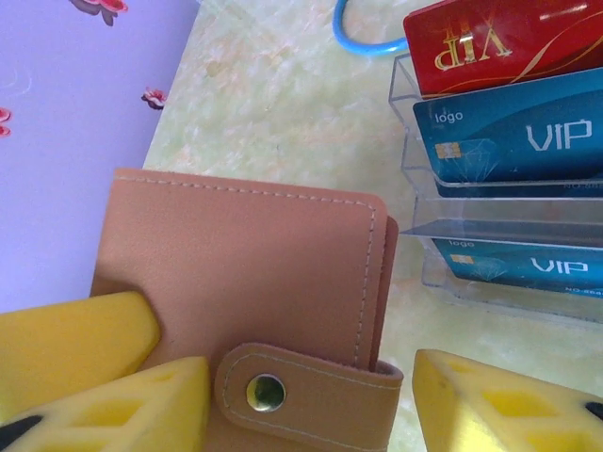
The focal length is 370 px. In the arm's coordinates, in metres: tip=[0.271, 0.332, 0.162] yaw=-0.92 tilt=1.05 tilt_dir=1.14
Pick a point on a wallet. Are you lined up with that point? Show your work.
Wallet: at (262, 277)
Where the gripper would land if it went straight down: (311, 370)
Offset right in the picture: about -0.003 m
Offset up in the picture: about 0.021 m
Picture right, in the arm's axes = (cos(yaw), sin(yaw)) = (cos(-0.92), sin(-0.92)) = (0.606, -0.796)
Picture up, in the arm's axes = (-sin(yaw), cos(yaw)) = (0.796, 0.606)
Move = offset right * picture right + offset up * picture up = -0.003 * (0.606, -0.796) + 0.021 * (0.796, 0.606) = (0.015, 0.015) m
Target = tip + move = (0.271, 0.332) + (0.015, 0.015) = (0.286, 0.347) m
Distance to move = sqrt(0.015^2 + 0.015^2) = 0.021 m
Lined up (within 0.02 m)? 0.021 >= 0.02, so no
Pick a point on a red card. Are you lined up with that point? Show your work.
Red card: at (469, 44)
Where the gripper would land if it went straight down: (311, 370)
Offset right in the picture: about 0.049 m
Offset up in the picture: about 0.120 m
Picture right, in the arm's axes = (cos(yaw), sin(yaw)) = (cos(-0.92), sin(-0.92)) = (0.606, -0.796)
Picture up, in the arm's axes = (-sin(yaw), cos(yaw)) = (0.796, 0.606)
Move = offset right * picture right + offset up * picture up = 0.049 * (0.606, -0.796) + 0.120 * (0.796, 0.606) = (0.125, 0.034) m
Target = tip + move = (0.271, 0.332) + (0.125, 0.034) = (0.396, 0.366) m
Distance to move = sqrt(0.125^2 + 0.034^2) = 0.130 m
Lined up (within 0.02 m)? 0.130 >= 0.02, so no
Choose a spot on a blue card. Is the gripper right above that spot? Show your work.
Blue card: at (530, 131)
Where the gripper would land if it went straight down: (311, 370)
Offset right in the picture: about 0.058 m
Offset up in the picture: about 0.088 m
Picture right, in the arm's axes = (cos(yaw), sin(yaw)) = (cos(-0.92), sin(-0.92)) = (0.606, -0.796)
Picture up, in the arm's axes = (-sin(yaw), cos(yaw)) = (0.796, 0.606)
Move = offset right * picture right + offset up * picture up = 0.058 * (0.606, -0.796) + 0.088 * (0.796, 0.606) = (0.105, 0.007) m
Target = tip + move = (0.271, 0.332) + (0.105, 0.007) = (0.376, 0.339) m
Distance to move = sqrt(0.105^2 + 0.007^2) = 0.105 m
Lined up (within 0.02 m)? 0.105 >= 0.02, so no
